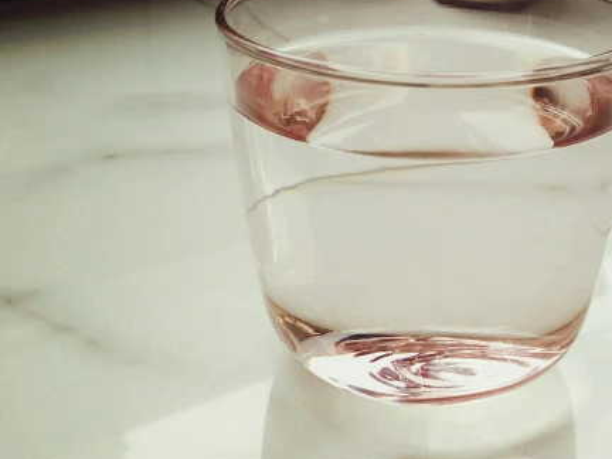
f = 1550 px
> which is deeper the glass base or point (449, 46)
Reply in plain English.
The farther one is point (449, 46).
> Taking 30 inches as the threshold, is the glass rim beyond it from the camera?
no
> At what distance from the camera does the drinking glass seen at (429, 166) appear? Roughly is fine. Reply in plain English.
12 inches.
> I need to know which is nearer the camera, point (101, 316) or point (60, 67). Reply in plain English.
Point (101, 316), it seems.
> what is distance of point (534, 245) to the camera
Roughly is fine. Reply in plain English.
13 inches or so.
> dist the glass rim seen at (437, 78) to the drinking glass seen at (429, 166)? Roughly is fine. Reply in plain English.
Roughly 1 inch in a straight line.
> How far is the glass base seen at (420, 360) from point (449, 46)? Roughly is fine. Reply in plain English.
It comes to 4 inches.
